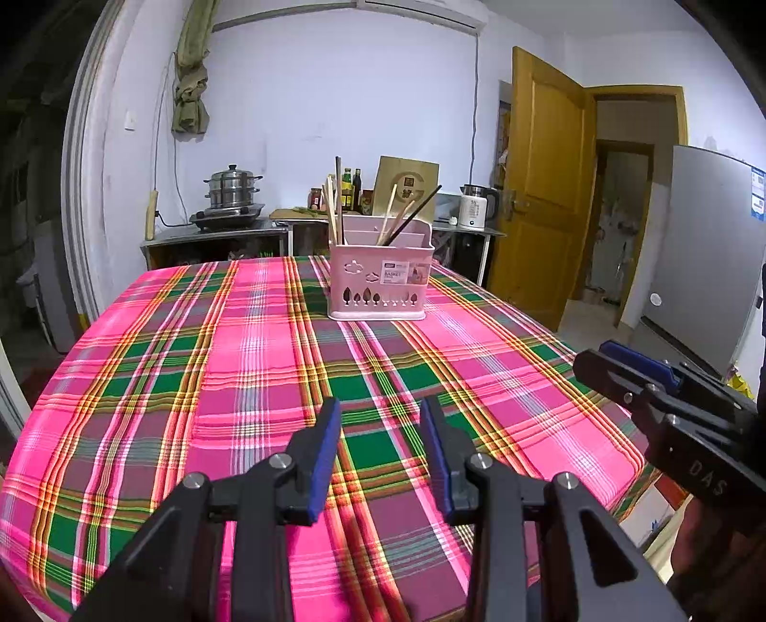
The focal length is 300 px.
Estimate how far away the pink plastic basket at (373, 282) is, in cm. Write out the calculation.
Actual size ~ 13.8 cm
Opposite edges: (330, 267), (429, 270)
Size in the image = sqrt((429 - 330)**2 + (270 - 267)**2) = 99 px
Depth = focal length * actual size / size in the image = 300 * 13.8 / 99 = 41.8 cm
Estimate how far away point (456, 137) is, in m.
1.544
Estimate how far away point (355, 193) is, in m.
1.565
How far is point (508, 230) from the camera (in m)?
1.511
